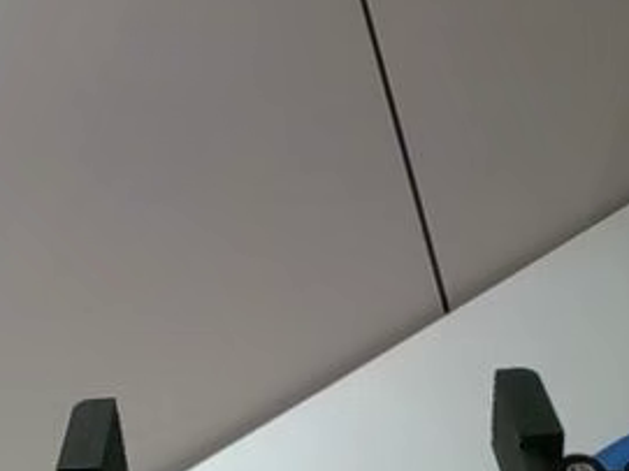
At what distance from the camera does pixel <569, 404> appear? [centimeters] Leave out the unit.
51.4
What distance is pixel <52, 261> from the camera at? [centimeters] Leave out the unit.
48.0
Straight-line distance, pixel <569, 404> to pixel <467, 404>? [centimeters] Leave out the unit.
5.6
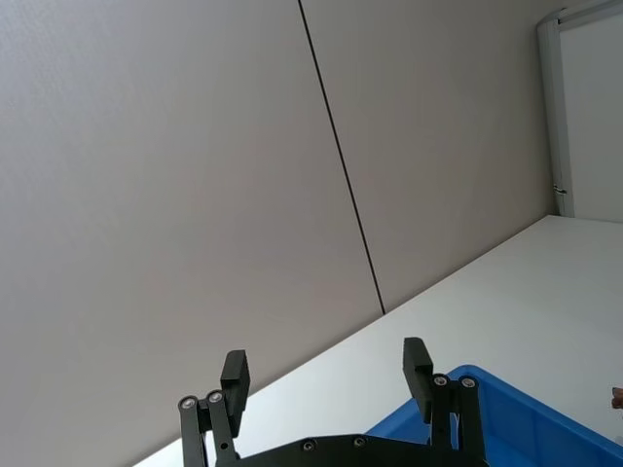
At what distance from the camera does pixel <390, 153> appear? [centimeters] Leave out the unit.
56.8
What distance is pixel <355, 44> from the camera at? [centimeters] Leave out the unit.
51.6
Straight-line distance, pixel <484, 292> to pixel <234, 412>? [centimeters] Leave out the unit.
51.7
